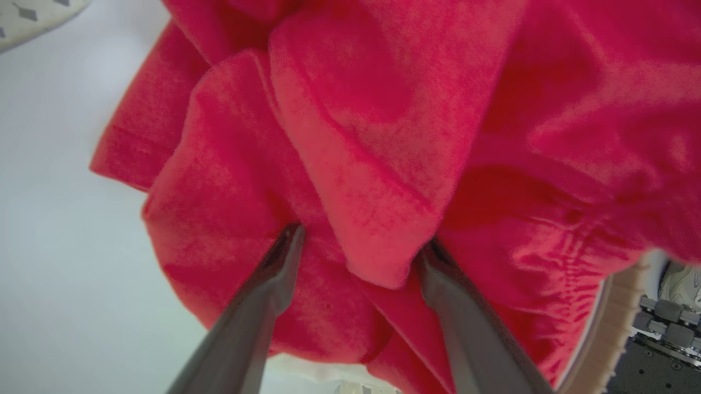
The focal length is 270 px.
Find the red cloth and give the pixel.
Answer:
(355, 137)

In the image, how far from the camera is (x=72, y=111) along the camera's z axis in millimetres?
103

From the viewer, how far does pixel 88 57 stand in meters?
0.10

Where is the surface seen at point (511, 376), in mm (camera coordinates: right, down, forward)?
(34, 35, 54)

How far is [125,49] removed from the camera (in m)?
0.10

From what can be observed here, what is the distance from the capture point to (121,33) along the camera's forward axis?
10.3 cm

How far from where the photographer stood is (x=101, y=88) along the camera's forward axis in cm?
10.6

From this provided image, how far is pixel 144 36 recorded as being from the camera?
106 millimetres

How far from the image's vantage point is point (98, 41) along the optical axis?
0.10 metres

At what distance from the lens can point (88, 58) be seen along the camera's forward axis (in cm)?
10.2
